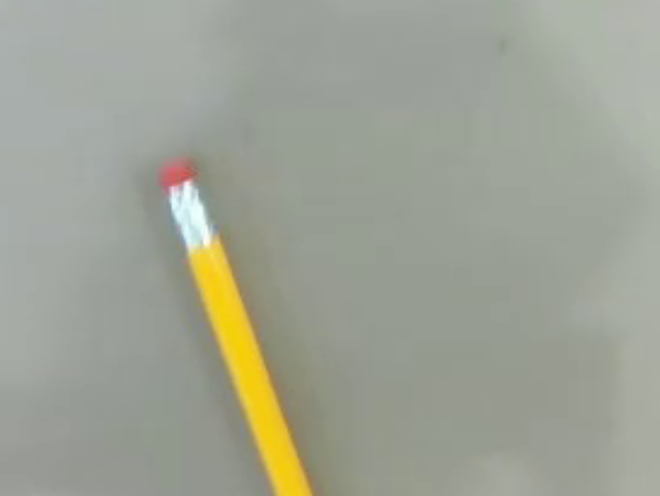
<question>I'd like the distance from the camera to the spot at (649, 303). No need to be exact.</question>
<answer>0.20 m</answer>
<question>What distance is the spot at (462, 102) from the camera at? No need to be exact.</question>
<answer>0.19 m</answer>
<question>Tell me the distance between the camera and the pencil near (279, 473). No need to be exact.</question>
<answer>0.19 m</answer>
<question>Find the depth of the spot at (475, 151). No need to be exact.</question>
<answer>0.19 m</answer>
<question>Give the 3D distance separating the spot at (462, 102) and the pencil near (279, 473). No need to be exact.</question>
<answer>0.09 m</answer>
<question>How far away does the spot at (240, 395) sit from the point where this was shot? No need to be exact.</question>
<answer>0.19 m</answer>
<question>Judge whether the spot at (230, 204) lies more than 0.5 m away from the camera. Return a boolean.</question>
<answer>False</answer>
